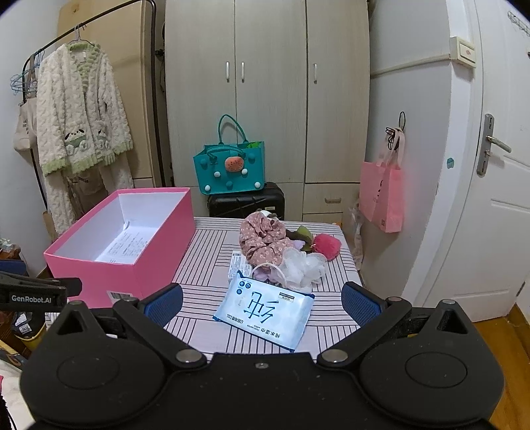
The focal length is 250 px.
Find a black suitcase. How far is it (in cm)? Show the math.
Location: (247, 200)
Endpoints: (207, 198), (285, 201)
Apparent size = √((285 − 207)² + (201 − 198)²) = 78 px
Actual size ≈ 34.5 cm
Depth = focal length × actual size ÷ apparent size = 250 × 34.5 ÷ 78 = 110.6 cm
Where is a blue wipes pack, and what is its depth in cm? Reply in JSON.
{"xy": [265, 313], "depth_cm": 31.9}
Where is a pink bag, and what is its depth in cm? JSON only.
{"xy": [381, 195], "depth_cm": 92.8}
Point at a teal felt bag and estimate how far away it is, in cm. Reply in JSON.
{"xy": [229, 165], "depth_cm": 98.3}
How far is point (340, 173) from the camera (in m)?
1.261
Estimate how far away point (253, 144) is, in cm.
108.9
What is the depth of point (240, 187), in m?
1.071
